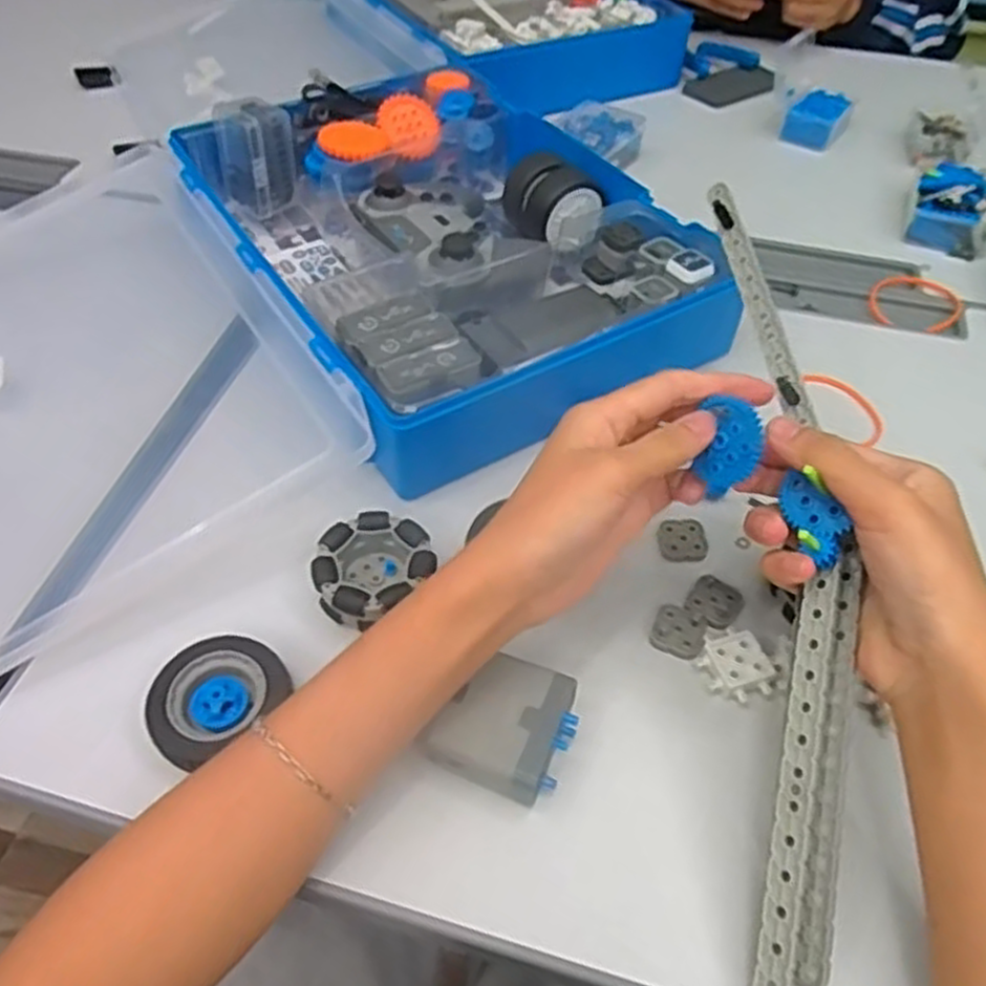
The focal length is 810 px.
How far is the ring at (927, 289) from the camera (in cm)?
59.3
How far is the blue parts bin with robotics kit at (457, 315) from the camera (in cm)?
56.7
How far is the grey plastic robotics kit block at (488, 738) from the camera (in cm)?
36.4
